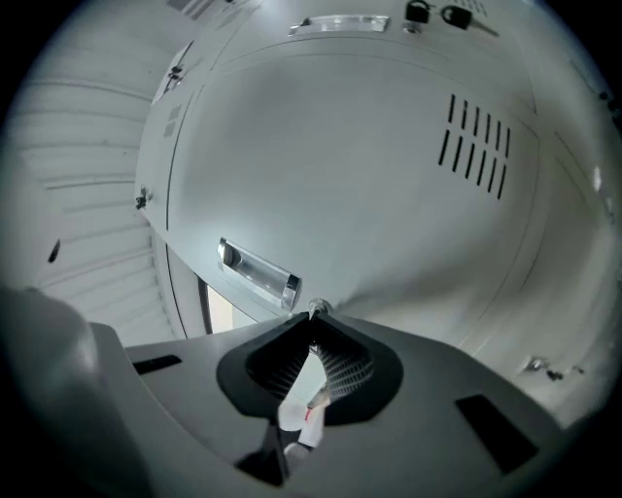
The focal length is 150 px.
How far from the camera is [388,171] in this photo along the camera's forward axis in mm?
89

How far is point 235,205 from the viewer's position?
0.451 feet

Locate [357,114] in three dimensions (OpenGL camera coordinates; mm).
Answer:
(32, 96, -86)

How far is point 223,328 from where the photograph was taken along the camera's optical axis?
174.2 centimetres

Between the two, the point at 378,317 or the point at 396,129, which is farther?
the point at 378,317

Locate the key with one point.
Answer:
(316, 309)

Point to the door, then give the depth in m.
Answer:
(369, 194), 0.096 m

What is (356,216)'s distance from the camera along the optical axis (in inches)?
4.04

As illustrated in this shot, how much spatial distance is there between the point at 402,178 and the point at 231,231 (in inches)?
6.42

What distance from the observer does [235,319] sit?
58.86 inches

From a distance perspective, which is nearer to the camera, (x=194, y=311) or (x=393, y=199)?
(x=393, y=199)

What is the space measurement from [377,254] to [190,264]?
0.261m

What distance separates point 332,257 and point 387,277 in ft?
0.147

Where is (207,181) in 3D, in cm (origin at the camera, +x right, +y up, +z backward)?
(-12.8, 7.5, -14.7)

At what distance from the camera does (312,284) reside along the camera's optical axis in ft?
0.413

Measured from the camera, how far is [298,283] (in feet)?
0.424

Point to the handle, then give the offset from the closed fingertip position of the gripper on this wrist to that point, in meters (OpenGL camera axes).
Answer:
[258,273], offset (-0.051, 0.022, -0.038)

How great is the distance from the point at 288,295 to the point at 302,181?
10.3 centimetres

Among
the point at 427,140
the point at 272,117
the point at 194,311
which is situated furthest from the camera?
the point at 194,311

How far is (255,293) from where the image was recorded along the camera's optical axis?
0.500 ft
